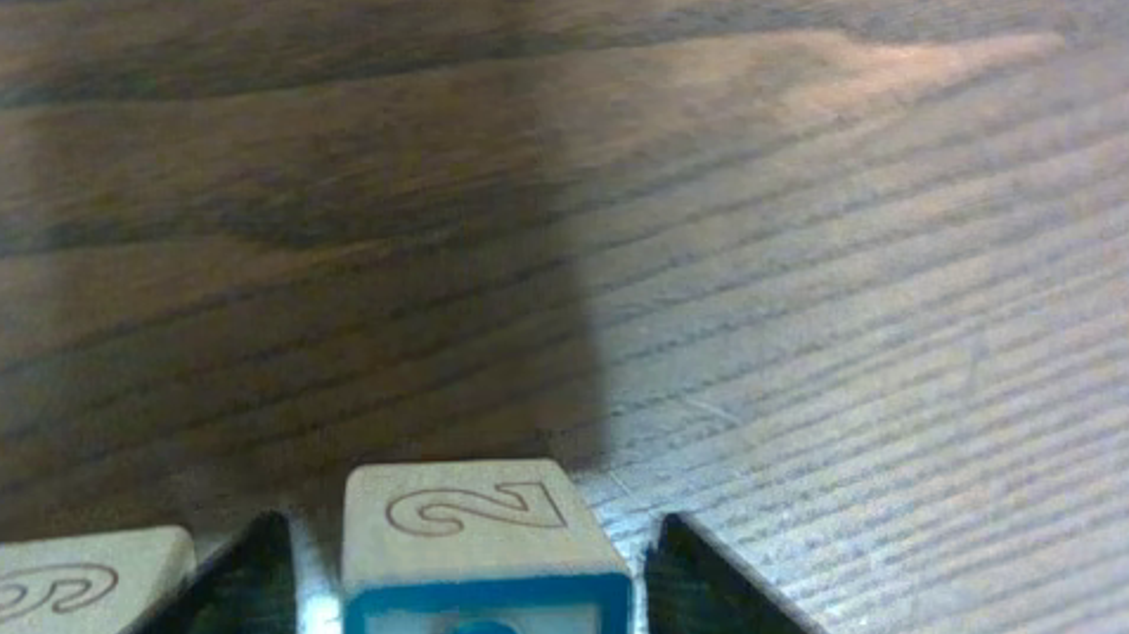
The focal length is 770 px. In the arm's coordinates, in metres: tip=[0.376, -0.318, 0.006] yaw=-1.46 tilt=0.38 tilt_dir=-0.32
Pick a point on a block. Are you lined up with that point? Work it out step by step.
Block: pixel (488, 583)
Spot straight below the gripper: (457, 558)
Gap right in the image ≈ 0.000 m
Gap up in the image ≈ 0.007 m, after correcting for the viewing angle (in raw pixels, the point is below the landing spot)
Image right, in the arm's axes = (cos(yaw), sin(yaw)) = (cos(-1.46), sin(-1.46)) = (0.111, -0.994)
Image up, in the arm's axes = (-sin(yaw), cos(yaw)) = (0.994, 0.111)
Move = gap right · image right + gap up · image up = 0.000 · (0.111, -0.994) + 0.007 · (0.994, 0.111) = (0.007, 0.001) m
Goal = tip + move = (0.376, -0.318) + (0.007, 0.001) = (0.383, -0.317) m
Length of the move = √(0.007² + 0.001²) = 0.007 m
Lined up (within 0.02 m)? 0.007 < 0.02, so yes
